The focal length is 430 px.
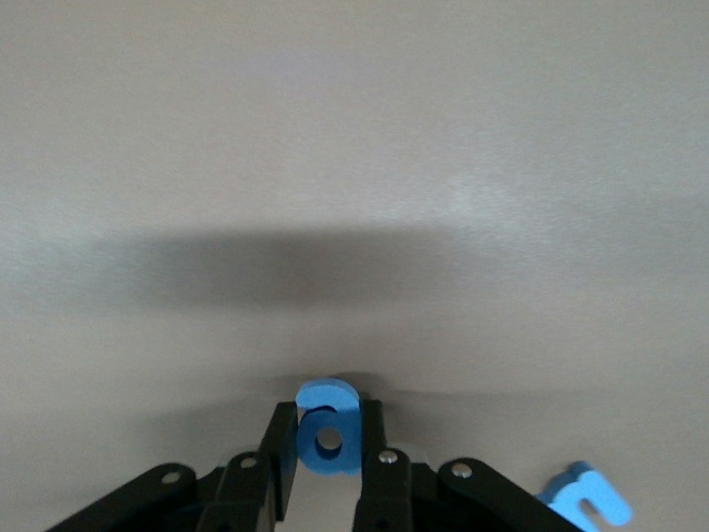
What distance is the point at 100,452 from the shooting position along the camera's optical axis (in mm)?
169

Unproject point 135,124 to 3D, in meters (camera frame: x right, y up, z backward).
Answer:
(-0.084, 0.055, -0.162)

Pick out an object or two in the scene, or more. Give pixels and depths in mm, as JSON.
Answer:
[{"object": "blue letter", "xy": [329, 427], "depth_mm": 147}]

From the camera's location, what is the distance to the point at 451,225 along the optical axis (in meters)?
0.159

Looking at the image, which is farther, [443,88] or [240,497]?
[443,88]

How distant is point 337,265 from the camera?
6.36 inches

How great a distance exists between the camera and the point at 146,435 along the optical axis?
16.8 cm

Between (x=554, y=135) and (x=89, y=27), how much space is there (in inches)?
7.06

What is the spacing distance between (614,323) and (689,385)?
0.119ft

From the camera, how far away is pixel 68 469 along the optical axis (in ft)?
0.556

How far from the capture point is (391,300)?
0.161 meters

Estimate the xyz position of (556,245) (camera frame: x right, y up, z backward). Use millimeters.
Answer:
(74, 8, -157)

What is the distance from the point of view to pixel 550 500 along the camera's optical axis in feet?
0.515

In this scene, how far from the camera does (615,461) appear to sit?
0.160 meters

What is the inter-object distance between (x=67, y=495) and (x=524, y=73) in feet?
0.790

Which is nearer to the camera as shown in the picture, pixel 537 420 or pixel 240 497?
pixel 240 497

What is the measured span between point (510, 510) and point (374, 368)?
0.075 meters
